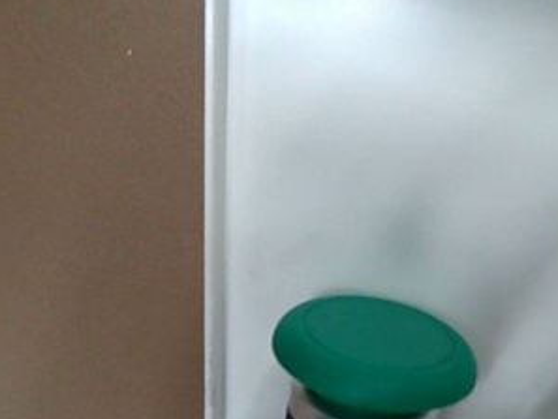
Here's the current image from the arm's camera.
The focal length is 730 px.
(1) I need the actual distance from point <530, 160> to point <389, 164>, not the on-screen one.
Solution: 3.0 centimetres.
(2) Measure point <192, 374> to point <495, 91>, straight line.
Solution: 14.9 centimetres.
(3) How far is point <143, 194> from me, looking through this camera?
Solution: 24.1 centimetres.
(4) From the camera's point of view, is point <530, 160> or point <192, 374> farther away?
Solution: Point <192, 374>.
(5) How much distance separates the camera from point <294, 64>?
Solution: 15.9 centimetres.
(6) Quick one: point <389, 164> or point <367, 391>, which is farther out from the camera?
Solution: Point <389, 164>.
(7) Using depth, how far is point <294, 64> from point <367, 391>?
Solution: 7.1 centimetres.
